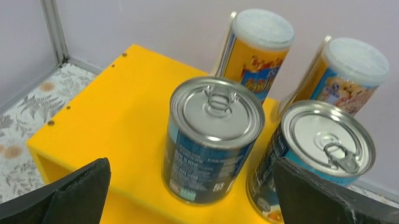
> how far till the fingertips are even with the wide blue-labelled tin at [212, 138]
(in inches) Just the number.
2.4
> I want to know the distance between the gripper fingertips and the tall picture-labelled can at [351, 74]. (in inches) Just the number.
8.1
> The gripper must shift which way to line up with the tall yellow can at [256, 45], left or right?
right
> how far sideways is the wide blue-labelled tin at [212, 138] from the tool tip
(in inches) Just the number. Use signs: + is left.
-0.7
